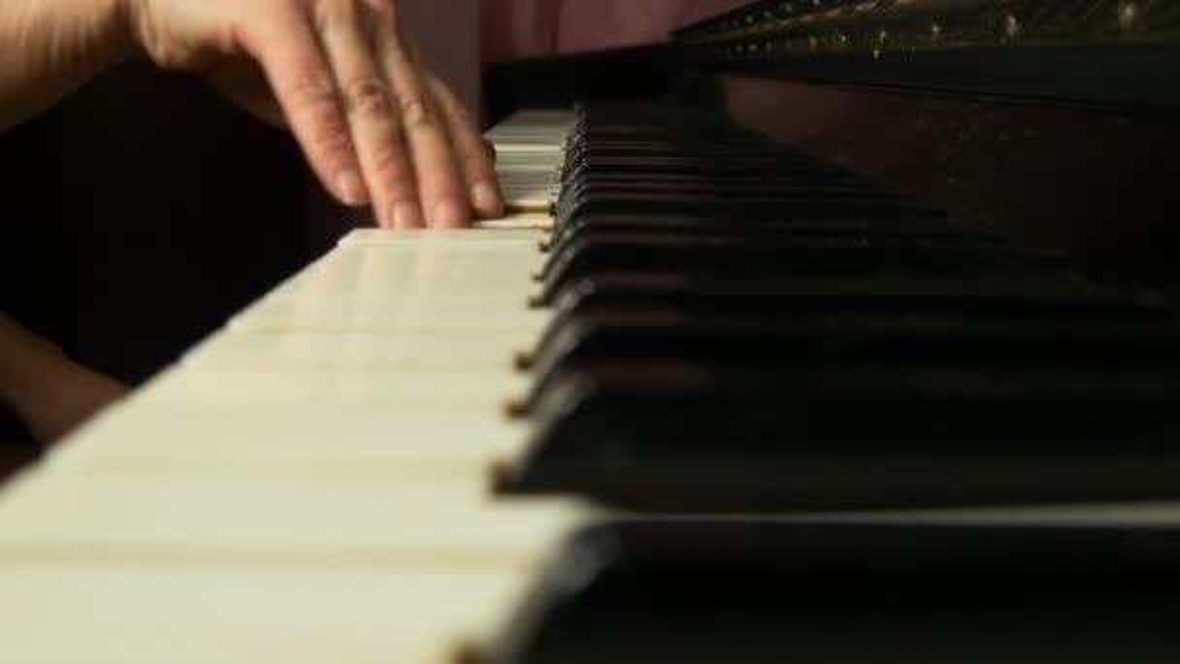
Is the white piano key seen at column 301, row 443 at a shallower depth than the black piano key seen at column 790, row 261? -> Yep
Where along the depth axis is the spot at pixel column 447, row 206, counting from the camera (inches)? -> 17.3 inches
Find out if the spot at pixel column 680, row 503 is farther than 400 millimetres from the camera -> Nope
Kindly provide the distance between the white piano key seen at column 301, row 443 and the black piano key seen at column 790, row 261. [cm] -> 10.8 centimetres
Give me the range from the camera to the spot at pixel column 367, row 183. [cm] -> 44.6 centimetres
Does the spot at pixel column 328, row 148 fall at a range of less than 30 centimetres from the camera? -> Nope
